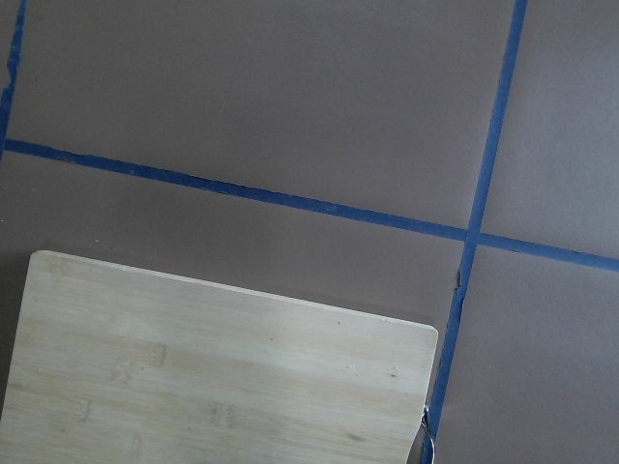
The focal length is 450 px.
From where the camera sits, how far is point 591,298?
0.383m

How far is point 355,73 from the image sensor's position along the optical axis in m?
0.376

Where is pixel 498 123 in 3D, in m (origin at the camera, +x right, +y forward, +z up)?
(0.159, 0.379, 0.091)

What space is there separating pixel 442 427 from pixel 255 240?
8.88 inches

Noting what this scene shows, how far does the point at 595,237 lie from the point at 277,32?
12.66 inches

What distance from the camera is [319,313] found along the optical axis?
1.198 feet

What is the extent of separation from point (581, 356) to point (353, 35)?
33.6 centimetres

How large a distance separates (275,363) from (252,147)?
7.09 inches

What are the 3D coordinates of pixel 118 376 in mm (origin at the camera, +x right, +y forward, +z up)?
(-155, 360, -118)

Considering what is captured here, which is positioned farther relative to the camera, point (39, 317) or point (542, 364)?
point (542, 364)

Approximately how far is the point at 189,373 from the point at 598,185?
1.239 feet

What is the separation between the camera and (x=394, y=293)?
37.9 centimetres

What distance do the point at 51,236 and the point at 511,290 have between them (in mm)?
390

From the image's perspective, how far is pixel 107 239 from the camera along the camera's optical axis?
14.72 inches

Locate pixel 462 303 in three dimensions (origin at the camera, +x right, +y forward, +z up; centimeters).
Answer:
(12.9, 38.0, -6.2)

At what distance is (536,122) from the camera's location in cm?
37.9

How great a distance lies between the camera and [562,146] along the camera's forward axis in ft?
1.247

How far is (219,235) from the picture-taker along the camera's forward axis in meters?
0.376

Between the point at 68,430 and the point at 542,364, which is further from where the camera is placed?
the point at 542,364

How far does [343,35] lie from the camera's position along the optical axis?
0.376 metres
